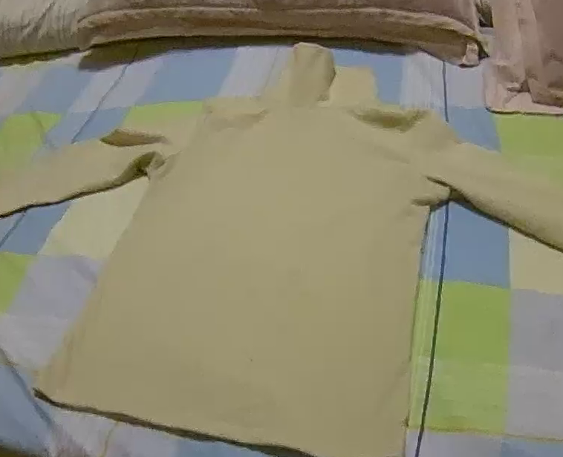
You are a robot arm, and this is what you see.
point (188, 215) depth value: 70.8 centimetres
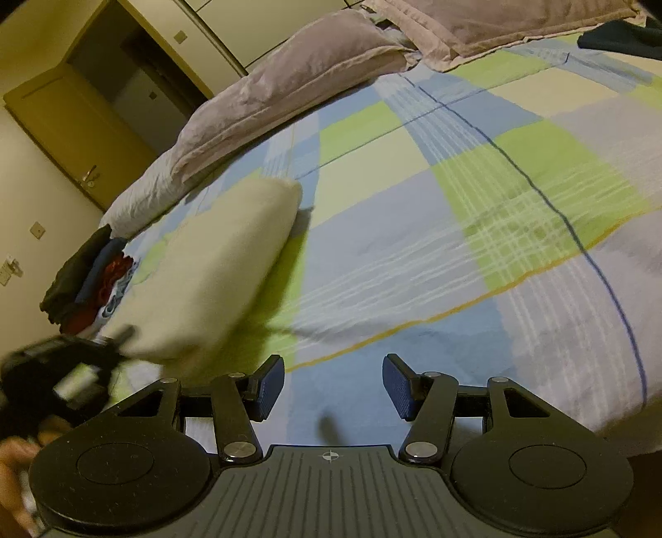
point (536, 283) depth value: 15.4 centimetres
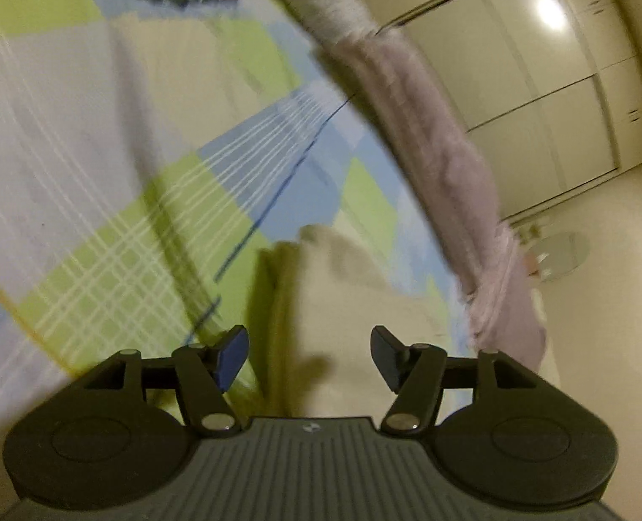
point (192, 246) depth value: 18.4 centimetres
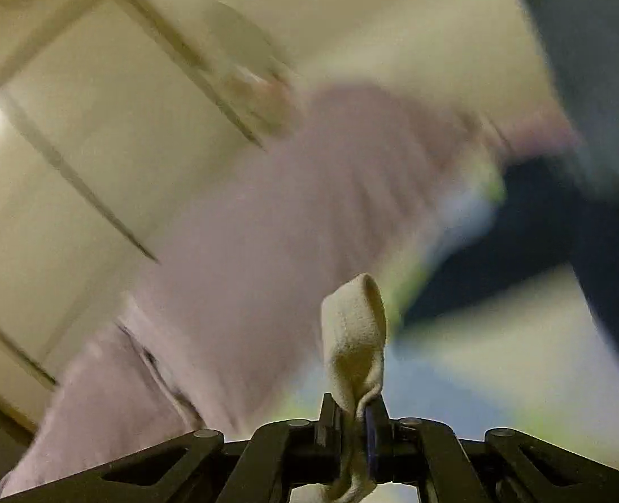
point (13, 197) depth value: 187.1 centimetres
